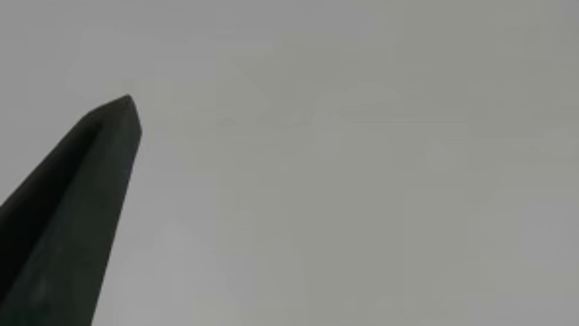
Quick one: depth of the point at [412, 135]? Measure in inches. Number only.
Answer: 12.8
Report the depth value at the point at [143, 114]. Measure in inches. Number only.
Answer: 13.8
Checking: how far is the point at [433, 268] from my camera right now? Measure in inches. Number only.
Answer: 10.4
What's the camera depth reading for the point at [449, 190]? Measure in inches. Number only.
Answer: 11.6
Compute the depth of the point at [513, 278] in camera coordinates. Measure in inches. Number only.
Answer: 10.2
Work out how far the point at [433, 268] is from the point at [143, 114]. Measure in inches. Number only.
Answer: 7.1
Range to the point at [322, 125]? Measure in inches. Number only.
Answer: 13.1
